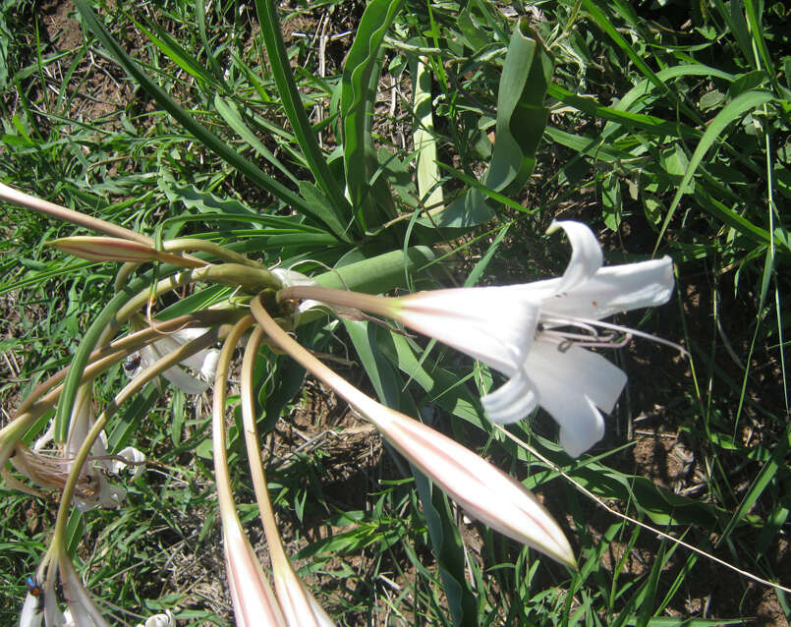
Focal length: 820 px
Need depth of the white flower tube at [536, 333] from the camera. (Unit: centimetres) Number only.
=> 36.5
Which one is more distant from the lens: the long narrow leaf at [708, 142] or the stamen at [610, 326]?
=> long narrow leaf
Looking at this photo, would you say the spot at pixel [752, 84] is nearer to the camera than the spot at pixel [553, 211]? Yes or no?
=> yes
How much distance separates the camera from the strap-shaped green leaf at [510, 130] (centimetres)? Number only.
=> 45.5
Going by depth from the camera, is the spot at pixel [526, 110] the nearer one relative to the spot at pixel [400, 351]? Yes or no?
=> yes
